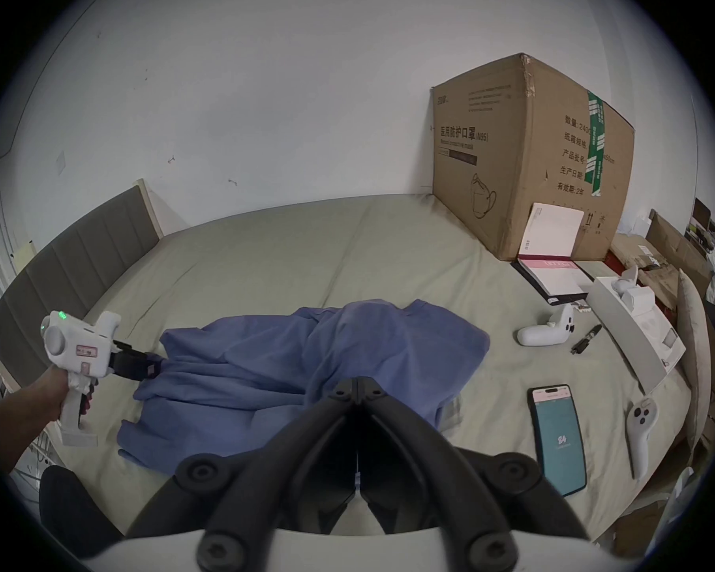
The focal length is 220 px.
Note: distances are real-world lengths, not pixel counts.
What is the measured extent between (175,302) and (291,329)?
0.391 m

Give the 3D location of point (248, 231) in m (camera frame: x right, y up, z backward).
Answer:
(-0.399, 0.203, -0.749)

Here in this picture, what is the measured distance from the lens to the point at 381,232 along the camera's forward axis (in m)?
0.625

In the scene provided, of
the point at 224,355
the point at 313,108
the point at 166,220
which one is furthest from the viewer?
the point at 166,220

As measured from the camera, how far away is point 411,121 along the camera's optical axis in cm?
77.3

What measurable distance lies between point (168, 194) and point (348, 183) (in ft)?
3.226

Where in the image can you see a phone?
[558,435]

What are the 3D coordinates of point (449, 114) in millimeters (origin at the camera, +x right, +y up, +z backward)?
(331, 610, -603)

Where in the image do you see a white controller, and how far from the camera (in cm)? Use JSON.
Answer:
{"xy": [542, 334], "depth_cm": 27.5}

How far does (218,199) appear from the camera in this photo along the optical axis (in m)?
0.924

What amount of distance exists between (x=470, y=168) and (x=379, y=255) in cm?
41.2

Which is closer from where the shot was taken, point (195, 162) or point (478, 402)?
point (478, 402)

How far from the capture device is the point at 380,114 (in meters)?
0.756

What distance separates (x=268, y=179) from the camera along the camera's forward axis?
35.31 inches

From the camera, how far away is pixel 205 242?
725mm

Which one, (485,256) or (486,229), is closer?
(485,256)

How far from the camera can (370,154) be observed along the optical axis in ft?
2.831

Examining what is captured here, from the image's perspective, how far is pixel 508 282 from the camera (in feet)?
1.356

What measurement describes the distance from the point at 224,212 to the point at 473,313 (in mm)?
1148
